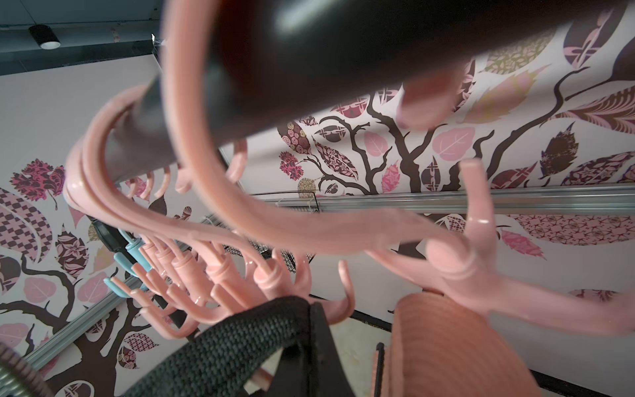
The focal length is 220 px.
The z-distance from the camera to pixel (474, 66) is 328 mm.
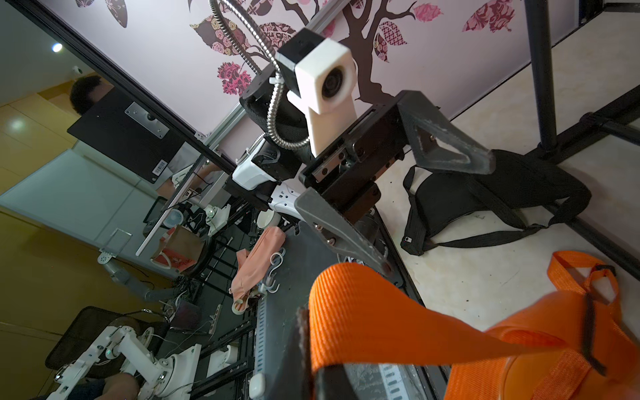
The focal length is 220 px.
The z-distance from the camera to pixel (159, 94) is 587 mm.
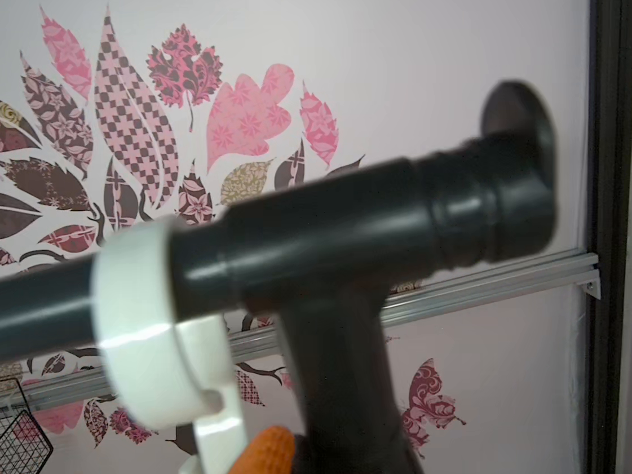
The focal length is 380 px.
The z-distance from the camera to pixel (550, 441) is 681 mm.
